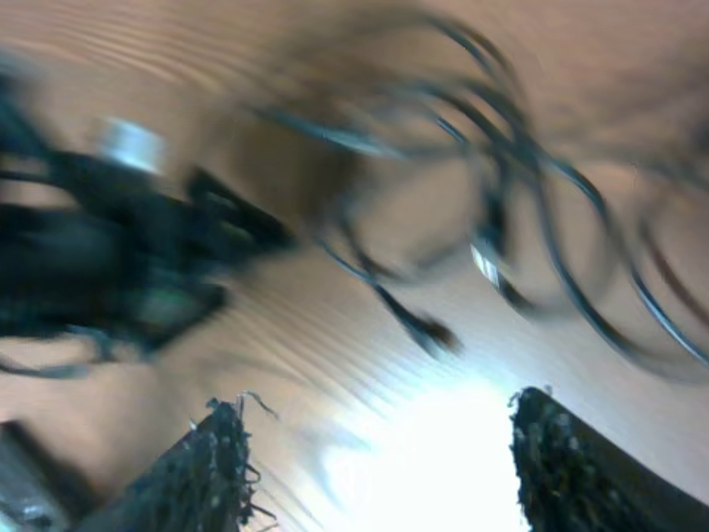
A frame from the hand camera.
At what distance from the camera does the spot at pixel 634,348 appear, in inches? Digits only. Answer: 9.3
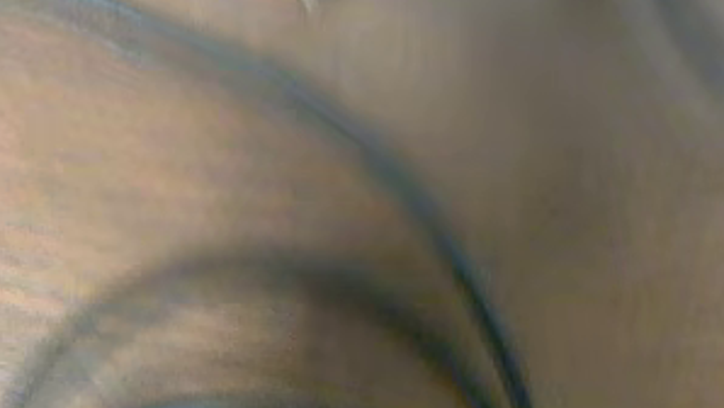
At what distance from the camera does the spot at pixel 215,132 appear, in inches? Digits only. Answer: 7.8
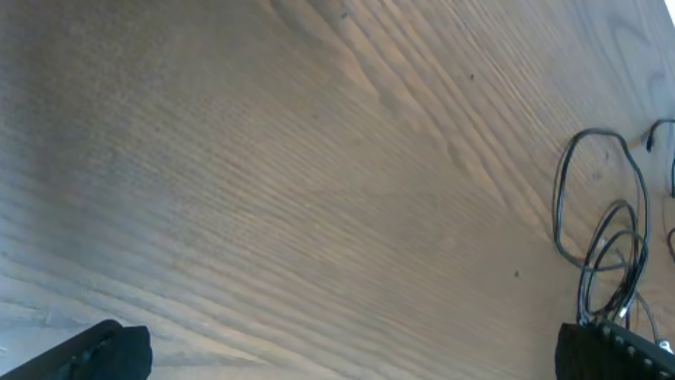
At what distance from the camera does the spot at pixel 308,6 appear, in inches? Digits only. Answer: 10.2
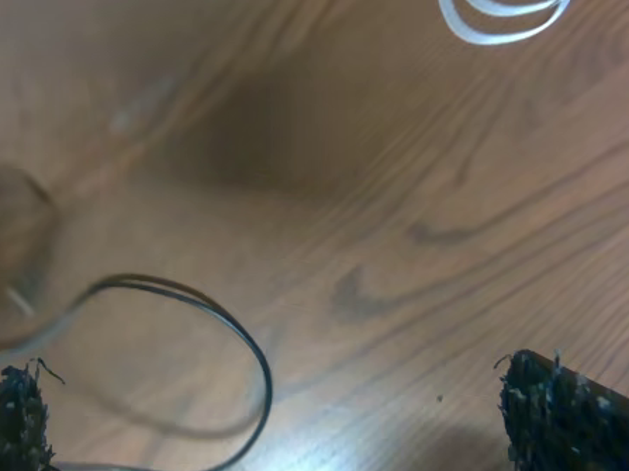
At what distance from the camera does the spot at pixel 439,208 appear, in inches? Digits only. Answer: 14.3
